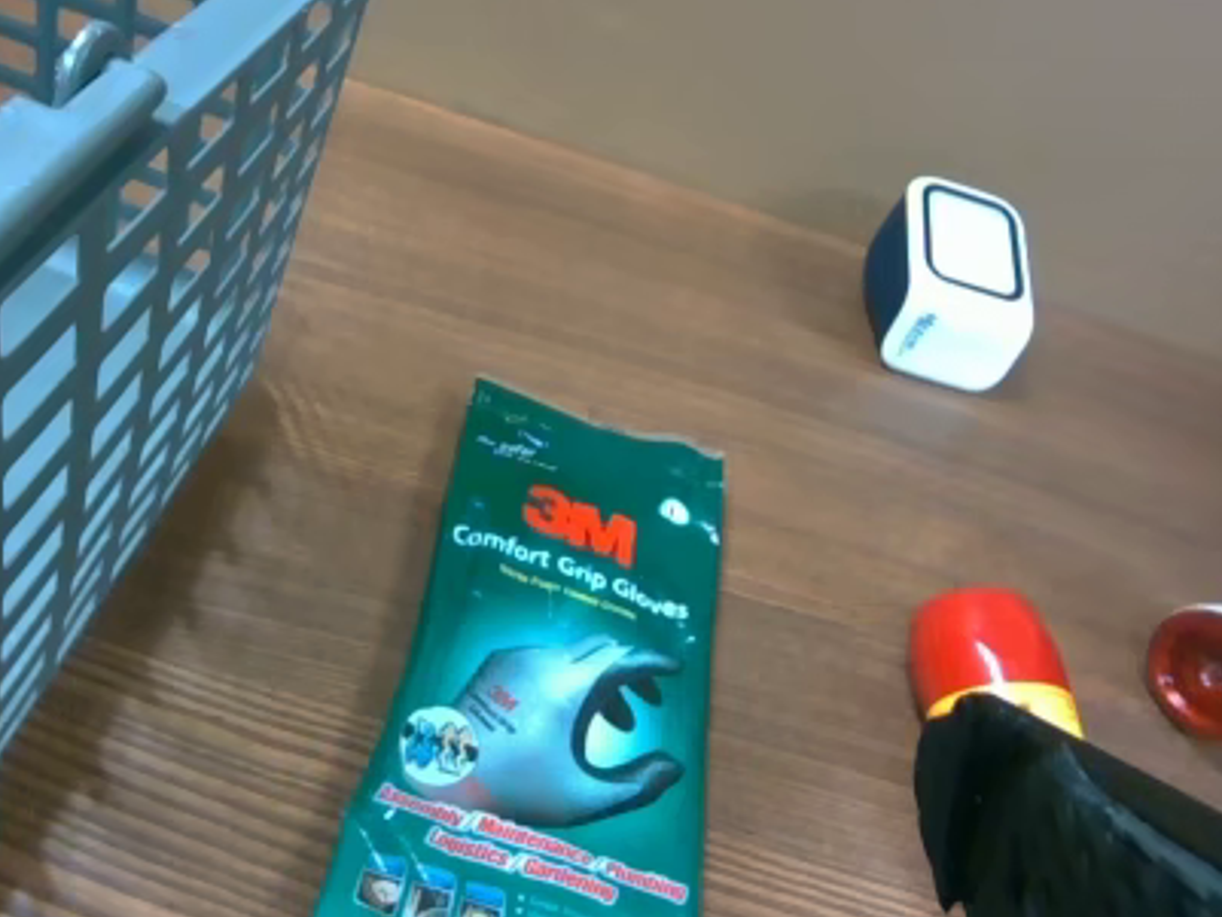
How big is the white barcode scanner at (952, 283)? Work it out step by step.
True size ≈ 13.5 cm
Edges: (926, 379), (978, 191)
Size in the image = √((978 - 926)² + (379 - 191)²) = 195 px
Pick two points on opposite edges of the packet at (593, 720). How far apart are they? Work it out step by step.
True size ≈ 12.5 cm
Edges: (409, 663), (706, 755)
Size in the image = √((706 - 409)² + (755 - 663)²) = 311 px
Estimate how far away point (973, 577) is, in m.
0.538
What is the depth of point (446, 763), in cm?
36.4
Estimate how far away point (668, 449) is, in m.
0.518
